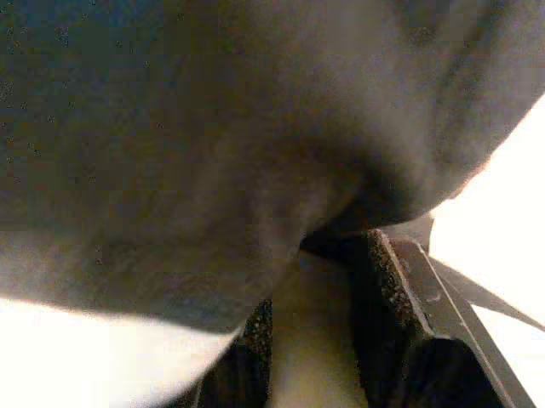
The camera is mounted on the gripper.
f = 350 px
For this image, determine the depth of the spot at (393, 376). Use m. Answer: Approx. 0.061 m
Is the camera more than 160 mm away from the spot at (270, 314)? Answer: Nope
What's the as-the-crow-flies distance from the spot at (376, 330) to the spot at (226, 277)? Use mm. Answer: Approx. 31 mm
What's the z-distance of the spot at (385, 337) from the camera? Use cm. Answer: Approx. 6.3 cm
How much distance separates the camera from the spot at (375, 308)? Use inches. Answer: Approx. 2.6 in
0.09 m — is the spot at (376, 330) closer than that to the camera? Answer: Yep
